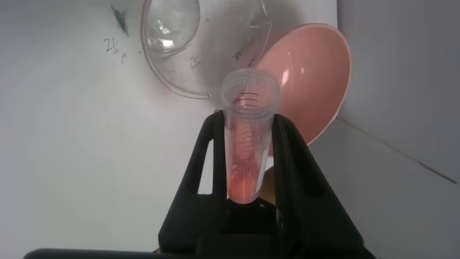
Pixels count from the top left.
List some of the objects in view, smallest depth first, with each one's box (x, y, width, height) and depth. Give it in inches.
1. clear glass bowl: [141, 0, 131, 99], 9.4 in
2. pink bowl: [257, 24, 94, 120], 11.1 in

